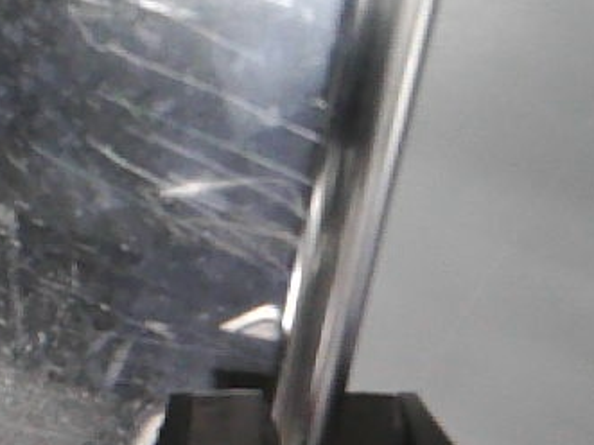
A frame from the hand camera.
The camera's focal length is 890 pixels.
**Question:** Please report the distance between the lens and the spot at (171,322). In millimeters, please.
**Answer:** 159 mm

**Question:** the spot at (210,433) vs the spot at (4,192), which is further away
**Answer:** The spot at (4,192)

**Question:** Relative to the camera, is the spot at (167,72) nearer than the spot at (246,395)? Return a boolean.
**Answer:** False

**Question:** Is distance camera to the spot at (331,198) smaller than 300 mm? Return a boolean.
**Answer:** True

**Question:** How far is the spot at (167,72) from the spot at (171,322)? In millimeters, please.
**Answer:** 45 mm

